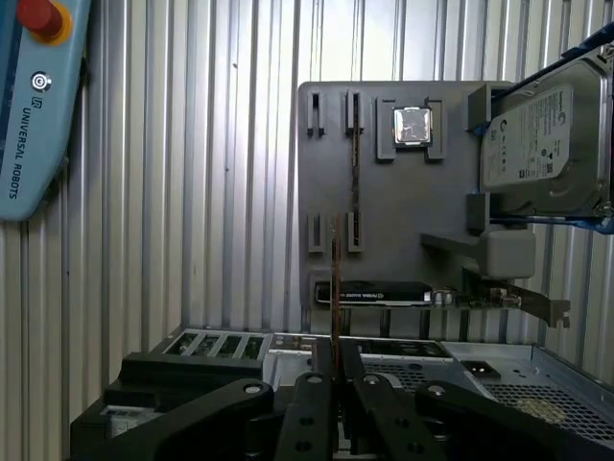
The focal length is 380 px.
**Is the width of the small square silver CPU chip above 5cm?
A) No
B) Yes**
A

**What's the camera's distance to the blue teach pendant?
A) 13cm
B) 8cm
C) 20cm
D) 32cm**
D

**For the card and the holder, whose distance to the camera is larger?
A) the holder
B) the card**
A

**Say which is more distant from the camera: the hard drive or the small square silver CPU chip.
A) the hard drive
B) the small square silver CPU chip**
B

